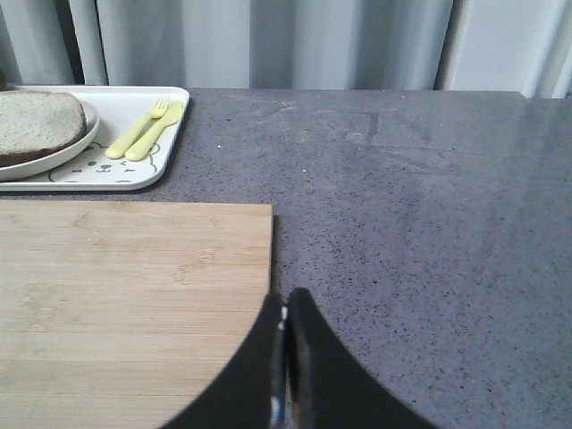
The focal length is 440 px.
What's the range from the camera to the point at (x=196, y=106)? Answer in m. about 0.649 m
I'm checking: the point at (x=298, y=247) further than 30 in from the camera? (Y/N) N
